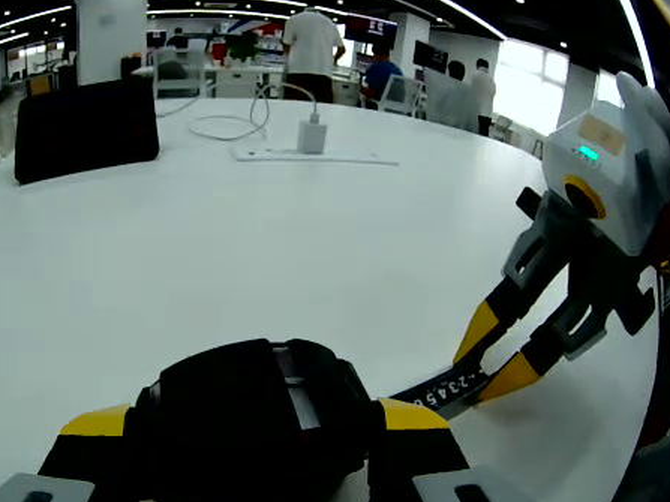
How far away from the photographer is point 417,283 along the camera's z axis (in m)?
0.281

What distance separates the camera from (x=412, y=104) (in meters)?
2.999

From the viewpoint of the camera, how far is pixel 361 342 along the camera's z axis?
0.212m

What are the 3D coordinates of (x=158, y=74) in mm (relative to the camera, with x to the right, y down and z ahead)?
(-1494, -1620, 2223)

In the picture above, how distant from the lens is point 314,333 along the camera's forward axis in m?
0.209

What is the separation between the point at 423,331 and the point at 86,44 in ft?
19.655

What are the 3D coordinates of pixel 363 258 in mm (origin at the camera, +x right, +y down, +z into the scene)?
(26, 7, 294)

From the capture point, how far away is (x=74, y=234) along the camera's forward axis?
0.227 meters

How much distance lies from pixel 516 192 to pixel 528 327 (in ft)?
1.669

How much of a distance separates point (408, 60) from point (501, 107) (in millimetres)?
2035

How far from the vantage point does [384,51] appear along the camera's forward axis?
322.8cm

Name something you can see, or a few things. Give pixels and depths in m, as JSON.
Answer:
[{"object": "tape measure case", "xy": [254, 433], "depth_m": 0.070}]

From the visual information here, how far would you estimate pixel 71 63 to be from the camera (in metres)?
3.299

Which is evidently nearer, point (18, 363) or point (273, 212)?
point (18, 363)

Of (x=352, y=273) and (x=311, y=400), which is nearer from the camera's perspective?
(x=311, y=400)

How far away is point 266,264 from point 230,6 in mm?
6939

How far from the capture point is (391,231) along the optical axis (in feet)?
1.146

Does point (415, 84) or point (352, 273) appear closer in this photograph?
point (352, 273)
